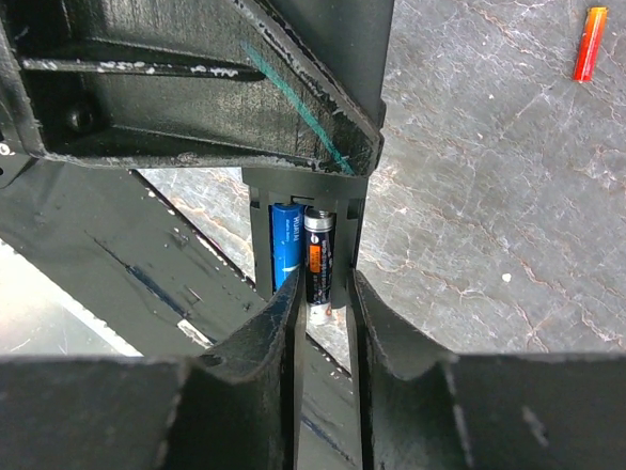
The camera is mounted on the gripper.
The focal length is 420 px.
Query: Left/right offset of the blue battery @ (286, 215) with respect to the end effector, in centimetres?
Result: Roughly 1.2 cm to the left.
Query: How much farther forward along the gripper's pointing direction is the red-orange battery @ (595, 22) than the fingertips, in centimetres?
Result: Around 17.5 cm to go.
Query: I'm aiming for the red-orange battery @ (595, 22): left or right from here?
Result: Right!
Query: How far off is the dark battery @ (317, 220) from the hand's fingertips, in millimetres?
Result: The dark battery @ (317, 220) is 26 mm away.
